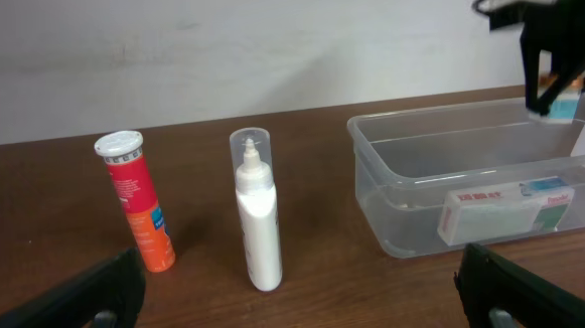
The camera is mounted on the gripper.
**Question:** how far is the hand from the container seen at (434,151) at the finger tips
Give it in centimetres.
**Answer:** approx. 34.6 cm

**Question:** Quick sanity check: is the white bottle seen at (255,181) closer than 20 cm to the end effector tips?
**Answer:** yes

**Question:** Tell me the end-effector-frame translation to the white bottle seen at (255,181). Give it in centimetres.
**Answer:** left 3.5 cm; down 5.5 cm; forward 13.3 cm

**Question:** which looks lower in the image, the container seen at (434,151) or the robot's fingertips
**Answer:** the robot's fingertips

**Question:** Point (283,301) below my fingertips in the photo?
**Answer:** yes

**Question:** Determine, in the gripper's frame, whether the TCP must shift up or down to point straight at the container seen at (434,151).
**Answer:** down

